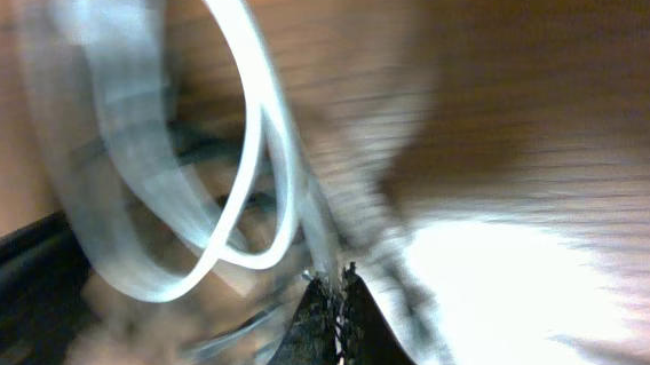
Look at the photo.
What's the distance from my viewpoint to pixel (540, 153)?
9.0 centimeters
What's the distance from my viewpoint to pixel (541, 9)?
8.1 centimeters
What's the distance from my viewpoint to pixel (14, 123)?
19.0 centimeters
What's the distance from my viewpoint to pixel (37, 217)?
21.4 centimeters
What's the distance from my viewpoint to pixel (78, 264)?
14.9 centimeters
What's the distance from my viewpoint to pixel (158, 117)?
14.2 centimeters
